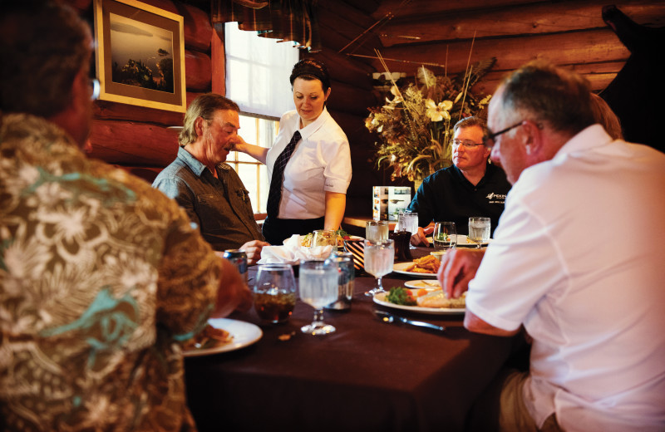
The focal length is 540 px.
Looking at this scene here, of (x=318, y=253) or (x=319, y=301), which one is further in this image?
(x=318, y=253)

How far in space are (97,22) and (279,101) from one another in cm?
200

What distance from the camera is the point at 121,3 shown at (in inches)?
119

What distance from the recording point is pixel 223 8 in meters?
3.62

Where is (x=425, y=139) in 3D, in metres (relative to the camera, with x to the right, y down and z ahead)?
(0.78, -0.64, 4.53)

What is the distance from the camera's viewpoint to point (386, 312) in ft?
4.88

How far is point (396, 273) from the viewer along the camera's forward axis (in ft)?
6.98

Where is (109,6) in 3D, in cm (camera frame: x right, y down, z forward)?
(-122, -115, 295)

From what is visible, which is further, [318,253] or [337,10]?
[337,10]

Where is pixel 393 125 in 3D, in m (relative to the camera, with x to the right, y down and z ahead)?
(0.51, -0.76, 4.52)

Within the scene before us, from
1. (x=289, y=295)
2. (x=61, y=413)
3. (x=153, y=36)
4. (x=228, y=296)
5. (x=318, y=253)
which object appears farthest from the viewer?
(x=153, y=36)

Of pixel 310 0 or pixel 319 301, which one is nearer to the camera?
pixel 319 301

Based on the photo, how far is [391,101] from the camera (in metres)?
4.58

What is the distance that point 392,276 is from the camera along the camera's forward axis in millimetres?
2098

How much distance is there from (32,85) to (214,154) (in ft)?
6.41

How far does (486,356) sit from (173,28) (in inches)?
115

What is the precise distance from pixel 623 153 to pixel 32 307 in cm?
129

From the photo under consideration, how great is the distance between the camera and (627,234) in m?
1.22

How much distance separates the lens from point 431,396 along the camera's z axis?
101 cm

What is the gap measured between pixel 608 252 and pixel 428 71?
3746 mm

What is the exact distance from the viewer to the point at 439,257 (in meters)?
2.22

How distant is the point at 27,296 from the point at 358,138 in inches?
200

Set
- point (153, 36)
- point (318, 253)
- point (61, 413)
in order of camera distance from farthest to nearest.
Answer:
point (153, 36)
point (318, 253)
point (61, 413)
